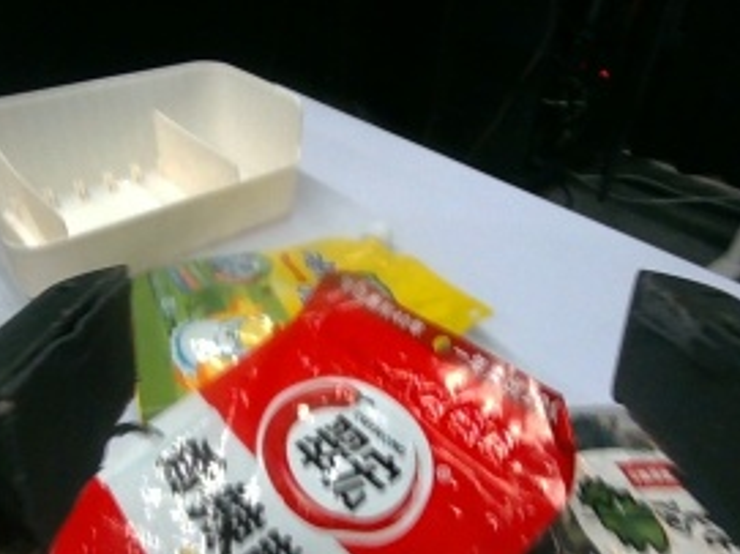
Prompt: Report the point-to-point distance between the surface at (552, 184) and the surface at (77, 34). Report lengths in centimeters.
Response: 143.1 centimetres

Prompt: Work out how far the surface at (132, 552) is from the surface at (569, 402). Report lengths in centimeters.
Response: 23.8 centimetres

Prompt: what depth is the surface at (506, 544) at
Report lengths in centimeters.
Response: 20.9 centimetres

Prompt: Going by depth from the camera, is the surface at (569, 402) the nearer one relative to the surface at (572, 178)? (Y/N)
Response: Y

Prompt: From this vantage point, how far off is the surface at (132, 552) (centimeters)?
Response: 21.9 centimetres

